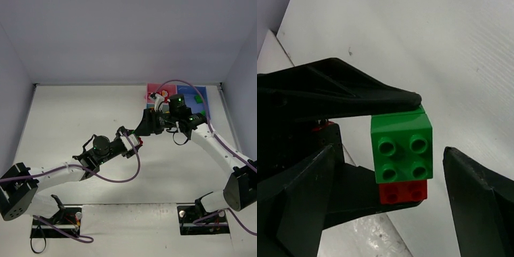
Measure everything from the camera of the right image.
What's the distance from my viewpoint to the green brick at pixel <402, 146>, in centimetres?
14 centimeters
